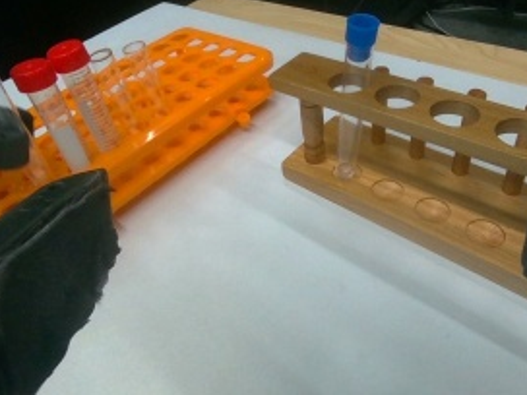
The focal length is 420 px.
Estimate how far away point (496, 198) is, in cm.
24.8
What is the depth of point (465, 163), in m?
0.26
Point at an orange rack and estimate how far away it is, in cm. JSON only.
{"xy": [210, 66], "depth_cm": 36.3}
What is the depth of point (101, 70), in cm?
26.1
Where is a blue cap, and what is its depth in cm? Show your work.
Pixel: (361, 22)
Edge pixels: (357, 61), (364, 15)
Span in pixels = sqrt((364 - 357)**2 + (61 - 15)**2) = 47 px
Physical span ~ 2.3 cm
Depth = focal length * physical span / span in pixels = 420 * 2.3 / 47 = 20.6 cm
